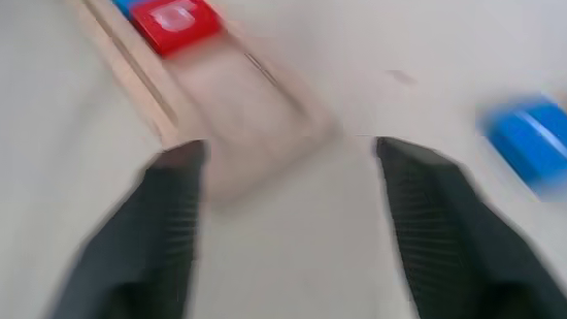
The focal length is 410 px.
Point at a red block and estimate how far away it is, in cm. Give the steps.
Position in the image: (177, 19)
Endpoints: (143, 33), (208, 5)
Apparent size = sqrt((208 - 143)^2 + (33 - 5)^2) = 71 px
Actual size ≈ 3.2 cm
Depth = focal length * actual size / apparent size = 410 * 3.2 / 71 = 18.5 cm
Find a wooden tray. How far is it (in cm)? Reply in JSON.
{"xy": [219, 91], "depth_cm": 16.8}
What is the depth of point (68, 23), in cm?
19.1
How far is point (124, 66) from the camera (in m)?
0.17
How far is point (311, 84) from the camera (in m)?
0.17
